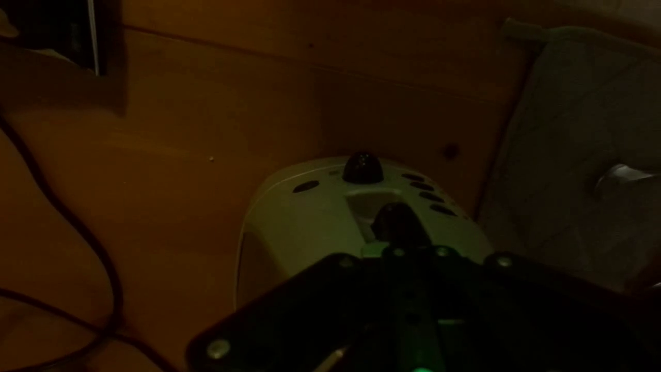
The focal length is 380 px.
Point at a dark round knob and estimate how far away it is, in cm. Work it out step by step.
Position in the image: (363, 169)
Opposite edges: (344, 167), (381, 167)
Apparent size = 381 - 344 = 37 px
Physical size ≈ 2.4 cm
Distance from the camera = focal length * physical size / apparent size = 380 * 2.4 / 37 = 24.6 cm
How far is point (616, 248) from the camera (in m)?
0.376
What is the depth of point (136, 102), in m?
0.262
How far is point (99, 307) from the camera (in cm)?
30.9
